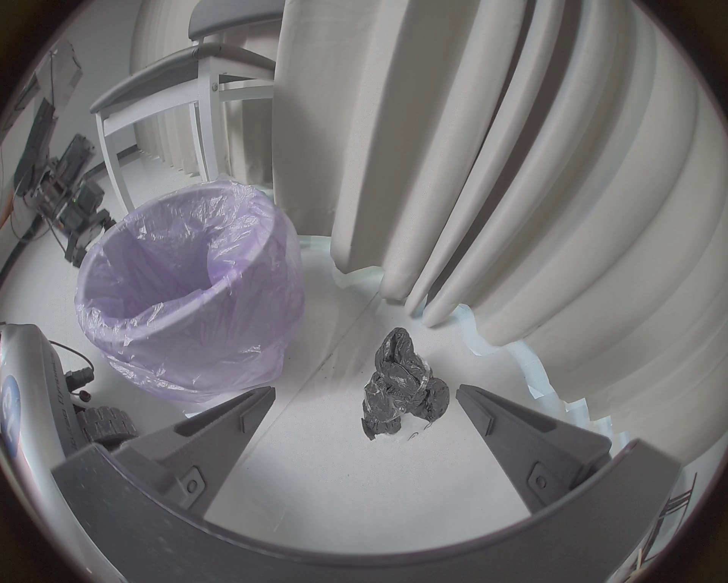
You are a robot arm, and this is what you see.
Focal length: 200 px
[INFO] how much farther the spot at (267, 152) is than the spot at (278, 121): 0.276 m
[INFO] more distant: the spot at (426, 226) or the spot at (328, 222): the spot at (328, 222)
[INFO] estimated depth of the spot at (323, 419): 0.277 m
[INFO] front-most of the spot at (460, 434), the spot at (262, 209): the spot at (262, 209)
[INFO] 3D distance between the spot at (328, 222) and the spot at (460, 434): 0.546 m
